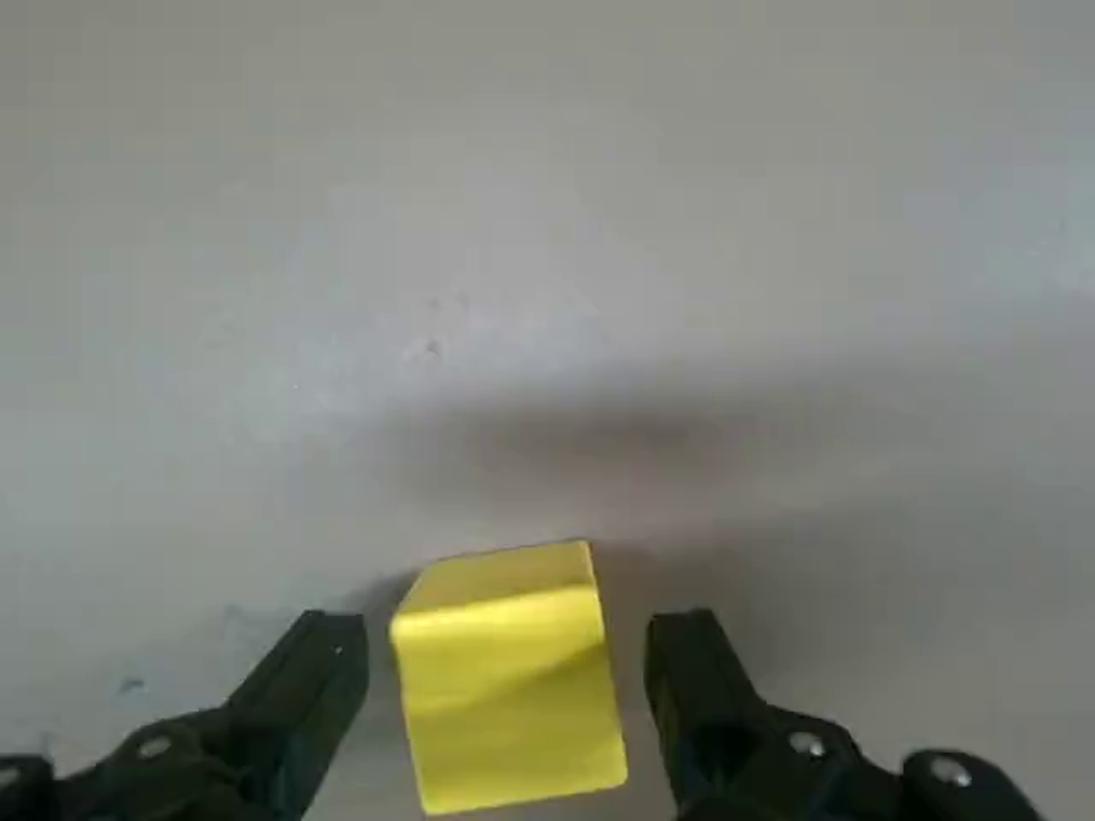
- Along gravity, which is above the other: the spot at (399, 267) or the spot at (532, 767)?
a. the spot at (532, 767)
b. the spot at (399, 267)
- a.
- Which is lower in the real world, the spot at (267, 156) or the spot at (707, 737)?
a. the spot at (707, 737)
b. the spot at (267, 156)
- b.
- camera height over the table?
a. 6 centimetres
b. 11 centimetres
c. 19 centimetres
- c.
